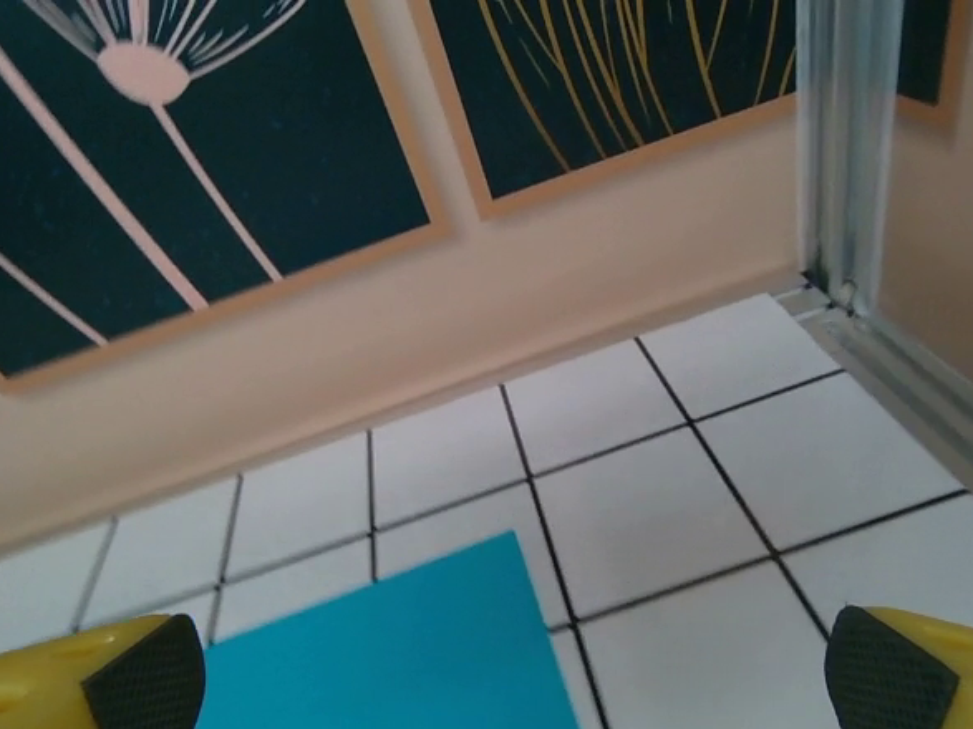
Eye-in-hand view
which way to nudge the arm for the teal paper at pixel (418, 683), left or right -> left
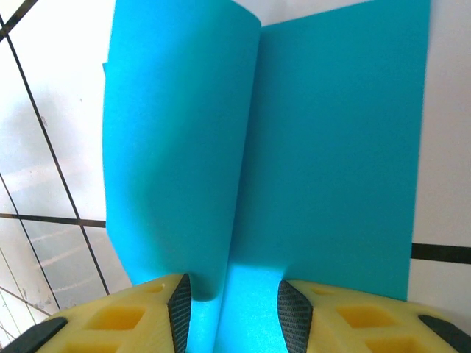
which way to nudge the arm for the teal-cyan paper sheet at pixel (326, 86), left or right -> right
